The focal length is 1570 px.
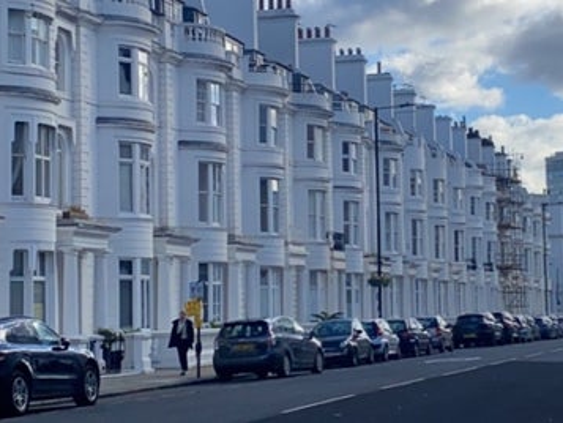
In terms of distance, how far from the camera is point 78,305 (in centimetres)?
4103

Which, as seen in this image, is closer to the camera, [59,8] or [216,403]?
[216,403]

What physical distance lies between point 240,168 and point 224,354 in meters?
16.5

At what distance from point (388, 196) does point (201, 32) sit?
27803mm

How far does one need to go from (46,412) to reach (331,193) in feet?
125

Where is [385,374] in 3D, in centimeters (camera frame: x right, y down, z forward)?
(250, 393, 3779)

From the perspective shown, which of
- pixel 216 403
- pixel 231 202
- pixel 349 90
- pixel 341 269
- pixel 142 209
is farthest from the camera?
pixel 349 90

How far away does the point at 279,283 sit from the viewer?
57.7 meters

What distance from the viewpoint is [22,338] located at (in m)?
26.9

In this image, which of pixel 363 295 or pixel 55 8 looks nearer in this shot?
pixel 55 8

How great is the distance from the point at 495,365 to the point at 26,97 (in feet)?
46.6

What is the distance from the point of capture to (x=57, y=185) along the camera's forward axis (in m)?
40.0

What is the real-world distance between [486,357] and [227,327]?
13758 mm

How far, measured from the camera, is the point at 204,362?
48.0 meters

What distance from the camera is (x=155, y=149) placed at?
46.8 m

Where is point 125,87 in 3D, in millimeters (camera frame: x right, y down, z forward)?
(-4275, -3398, 43565)

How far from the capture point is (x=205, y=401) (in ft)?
92.9

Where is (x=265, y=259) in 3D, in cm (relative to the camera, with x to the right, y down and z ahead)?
(-55, 169, 5547)

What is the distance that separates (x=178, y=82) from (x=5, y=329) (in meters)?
22.6

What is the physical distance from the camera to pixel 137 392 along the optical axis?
3406 cm

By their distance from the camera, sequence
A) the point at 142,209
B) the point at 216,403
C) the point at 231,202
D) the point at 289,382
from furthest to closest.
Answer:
the point at 231,202 > the point at 142,209 > the point at 289,382 > the point at 216,403

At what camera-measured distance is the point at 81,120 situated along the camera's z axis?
137 feet
